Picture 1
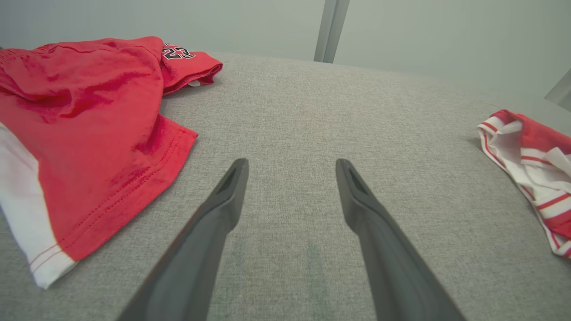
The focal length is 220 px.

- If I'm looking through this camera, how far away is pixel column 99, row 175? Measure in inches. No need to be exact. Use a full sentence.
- In camera coordinates, pixel column 99, row 175 has a depth of 5 inches.
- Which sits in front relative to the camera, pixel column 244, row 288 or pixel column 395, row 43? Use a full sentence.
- Of pixel column 244, row 288 and pixel column 395, row 43, the lower depth value goes to pixel column 244, row 288.
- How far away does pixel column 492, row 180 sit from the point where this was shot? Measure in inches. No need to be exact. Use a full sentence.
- Looking through the camera, pixel column 492, row 180 is about 8 inches away.
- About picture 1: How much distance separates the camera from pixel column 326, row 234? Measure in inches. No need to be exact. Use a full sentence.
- From the lens, pixel column 326, row 234 is about 6 inches away.
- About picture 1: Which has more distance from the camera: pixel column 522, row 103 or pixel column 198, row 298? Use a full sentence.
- Checking pixel column 198, row 298 against pixel column 522, row 103, the farther from the camera turns out to be pixel column 522, row 103.
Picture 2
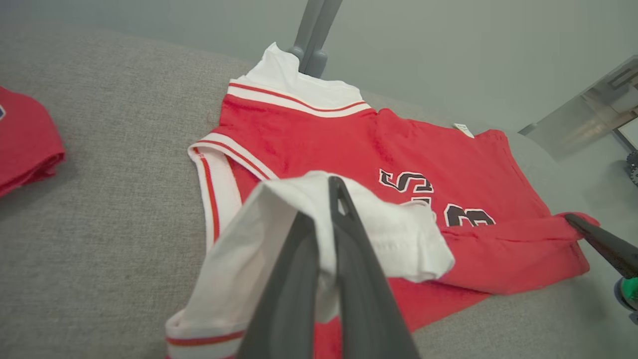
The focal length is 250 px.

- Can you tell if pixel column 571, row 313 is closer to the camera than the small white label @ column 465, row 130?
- Yes
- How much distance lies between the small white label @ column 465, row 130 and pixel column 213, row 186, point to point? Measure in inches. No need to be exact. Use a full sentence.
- Between the small white label @ column 465, row 130 and pixel column 213, row 186, the distance is 15 inches.
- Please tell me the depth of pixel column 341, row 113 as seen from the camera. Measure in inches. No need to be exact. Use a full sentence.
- The range from the camera to pixel column 341, row 113 is 11 inches.
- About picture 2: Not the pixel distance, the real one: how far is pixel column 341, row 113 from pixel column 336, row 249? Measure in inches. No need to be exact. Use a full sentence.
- distance from pixel column 341, row 113 to pixel column 336, row 249 is roughly 9 inches
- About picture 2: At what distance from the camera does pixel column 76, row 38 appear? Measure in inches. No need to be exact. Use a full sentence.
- Along the camera's viewing axis, pixel column 76, row 38 is 8 inches out.
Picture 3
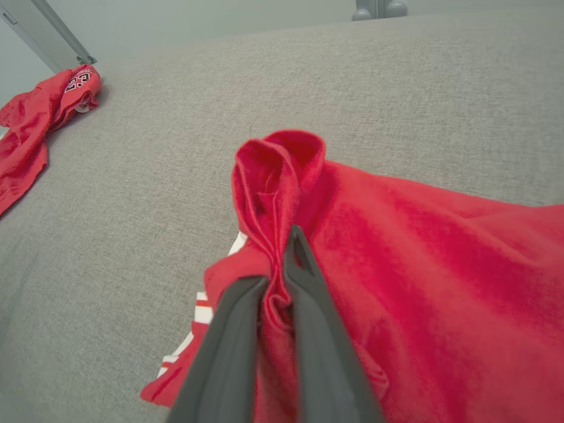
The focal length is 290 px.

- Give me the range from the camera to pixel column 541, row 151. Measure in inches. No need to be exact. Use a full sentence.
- The estimated depth of pixel column 541, row 151 from the camera is 7 inches.
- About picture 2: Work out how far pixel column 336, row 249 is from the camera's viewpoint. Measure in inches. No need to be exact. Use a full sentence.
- The distance between the lens and pixel column 336, row 249 is 3 inches.
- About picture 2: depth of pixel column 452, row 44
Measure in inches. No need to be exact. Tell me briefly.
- The depth of pixel column 452, row 44 is 25 inches.
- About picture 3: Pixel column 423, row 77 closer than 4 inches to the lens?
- No
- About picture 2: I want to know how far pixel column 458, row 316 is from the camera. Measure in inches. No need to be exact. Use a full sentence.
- Pixel column 458, row 316 appears at a camera distance of 8 inches.
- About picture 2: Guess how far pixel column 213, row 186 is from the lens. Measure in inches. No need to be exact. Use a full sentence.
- As far as I can tell, pixel column 213, row 186 is 7 inches from the camera.
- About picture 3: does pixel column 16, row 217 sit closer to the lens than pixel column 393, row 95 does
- No
